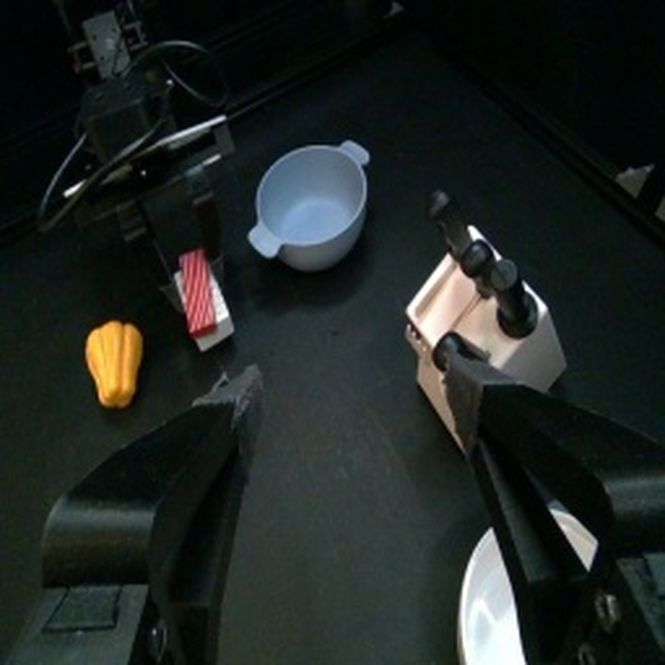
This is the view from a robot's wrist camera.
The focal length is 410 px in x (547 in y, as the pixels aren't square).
the blue bowl at x=313, y=209 observed depth	20.5 inches
the sushi at x=198, y=294 range from camera	16.9 inches
the surface at x=281, y=494 range from camera	14.4 inches
line length the sushi at x=198, y=294 to the blue bowl at x=313, y=209	6.8 inches
depth to the knife block at x=481, y=313	12.5 inches
depth reading for the surface at x=502, y=305	11.2 inches
the surface at x=557, y=271 distance to camera	17.1 inches
